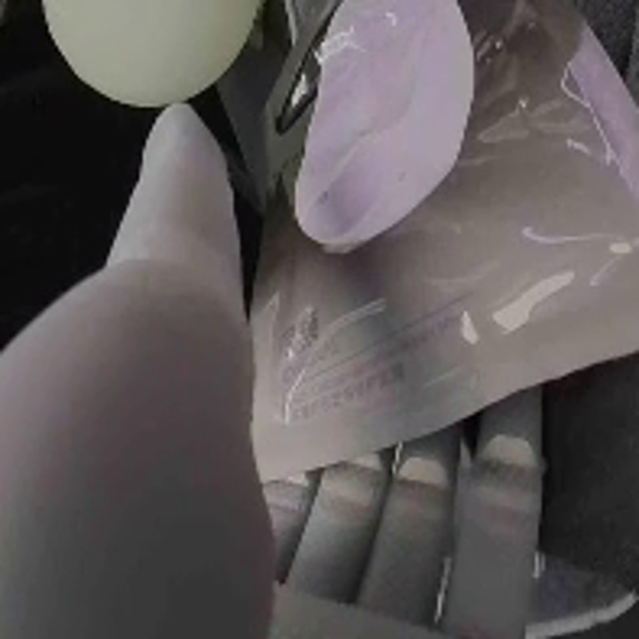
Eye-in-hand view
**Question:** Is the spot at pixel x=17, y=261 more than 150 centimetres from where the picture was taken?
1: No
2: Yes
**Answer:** 1

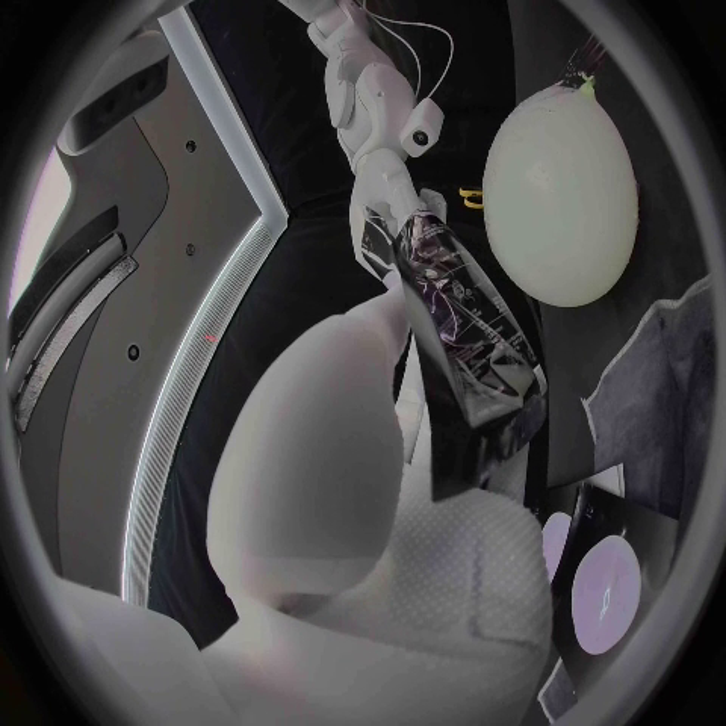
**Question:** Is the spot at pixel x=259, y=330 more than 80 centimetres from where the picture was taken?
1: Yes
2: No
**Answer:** 1

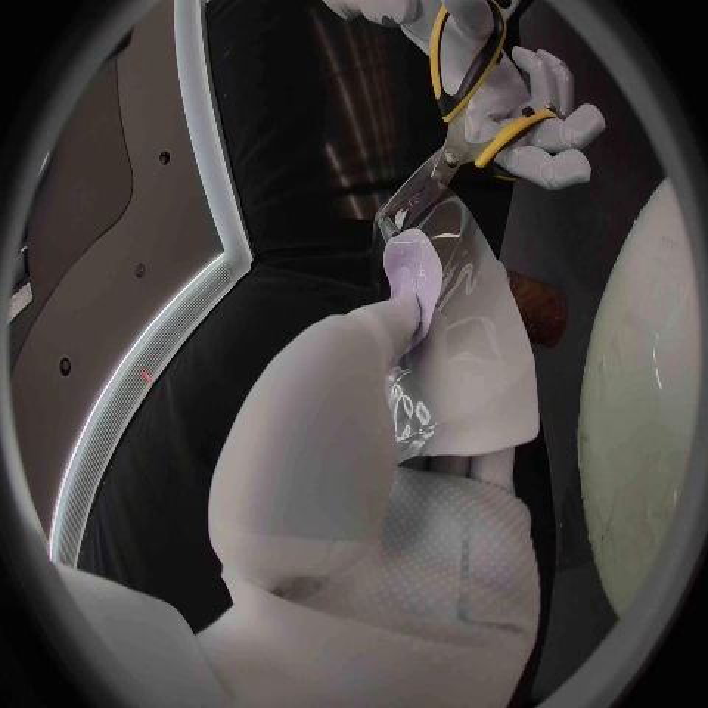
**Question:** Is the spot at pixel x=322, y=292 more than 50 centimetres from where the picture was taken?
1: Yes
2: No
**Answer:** 1

